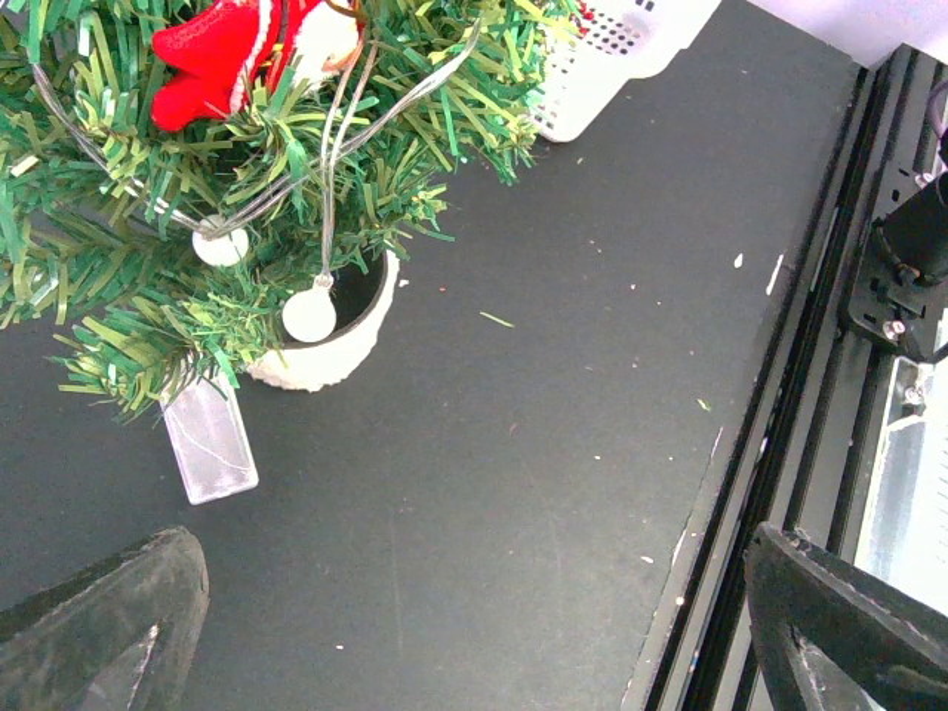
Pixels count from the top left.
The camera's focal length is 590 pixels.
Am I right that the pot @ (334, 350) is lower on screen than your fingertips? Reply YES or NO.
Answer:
NO.
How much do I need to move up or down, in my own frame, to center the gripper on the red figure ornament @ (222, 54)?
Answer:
Up: 77 mm.
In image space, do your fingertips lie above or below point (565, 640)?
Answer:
Above.
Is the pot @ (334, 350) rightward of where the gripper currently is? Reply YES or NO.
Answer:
NO.
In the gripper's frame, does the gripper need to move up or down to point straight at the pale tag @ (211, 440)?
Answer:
Down.
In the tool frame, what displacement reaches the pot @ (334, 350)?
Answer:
Left: 74 mm, down: 50 mm, forward: 192 mm.
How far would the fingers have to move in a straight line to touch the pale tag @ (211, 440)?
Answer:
235 mm.
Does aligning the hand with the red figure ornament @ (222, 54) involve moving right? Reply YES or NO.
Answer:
NO.
